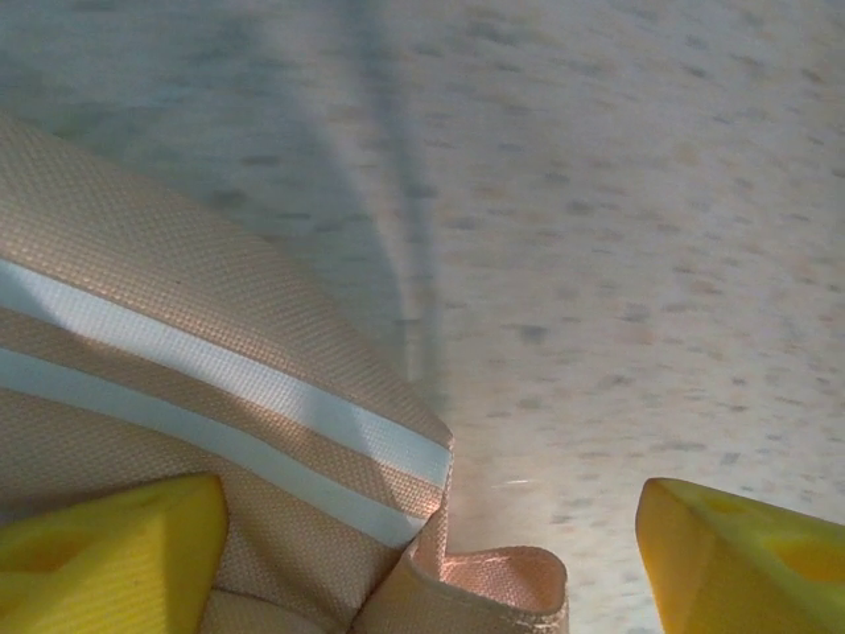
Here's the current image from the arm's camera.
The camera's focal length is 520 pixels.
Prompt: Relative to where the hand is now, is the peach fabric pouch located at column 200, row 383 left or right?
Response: left

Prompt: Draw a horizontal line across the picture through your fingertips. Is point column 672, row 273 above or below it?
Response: above

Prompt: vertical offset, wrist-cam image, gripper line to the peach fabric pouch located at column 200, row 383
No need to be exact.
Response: up: 26 millimeters

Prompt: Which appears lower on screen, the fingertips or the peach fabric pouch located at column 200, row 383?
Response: the fingertips

